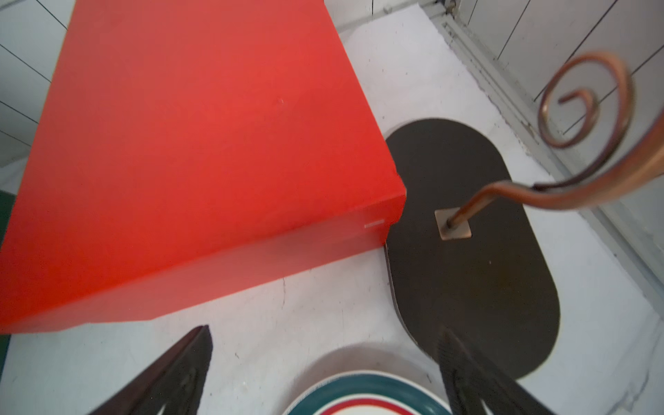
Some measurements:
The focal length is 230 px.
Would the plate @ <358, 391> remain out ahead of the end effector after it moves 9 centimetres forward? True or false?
False
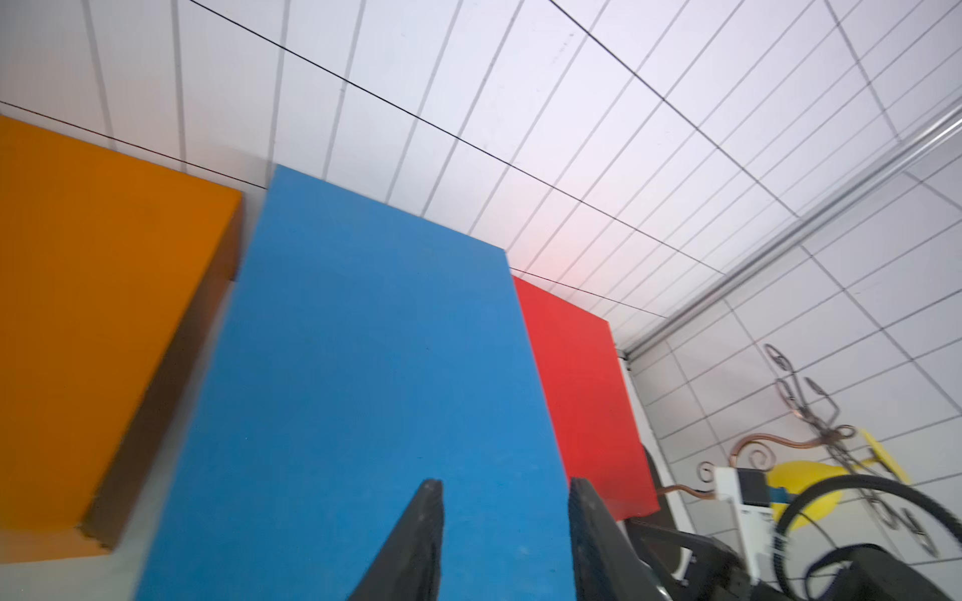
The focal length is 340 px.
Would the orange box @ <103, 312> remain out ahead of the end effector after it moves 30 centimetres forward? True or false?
False
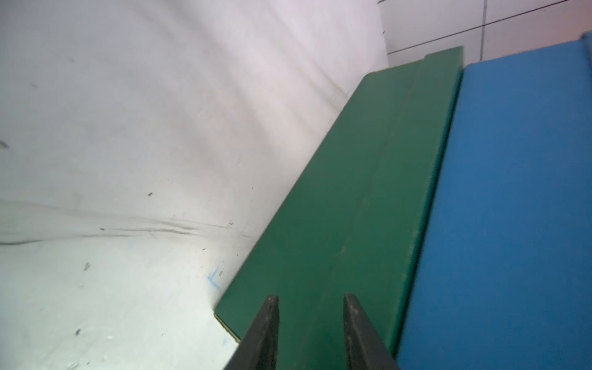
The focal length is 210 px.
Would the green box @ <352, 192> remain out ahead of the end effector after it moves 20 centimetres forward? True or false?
False
